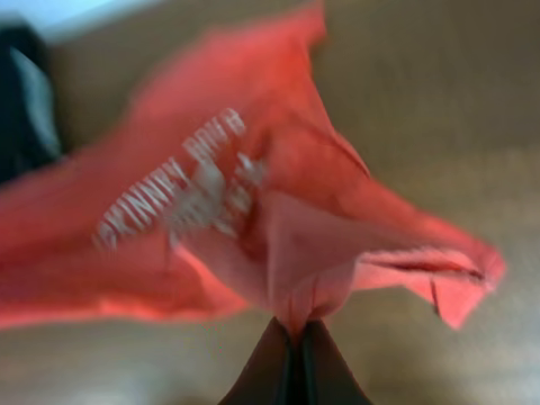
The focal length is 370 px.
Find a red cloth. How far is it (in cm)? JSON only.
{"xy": [222, 212], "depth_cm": 49.0}
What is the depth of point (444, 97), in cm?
46.6
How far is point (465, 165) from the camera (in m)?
0.444
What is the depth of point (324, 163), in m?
0.479
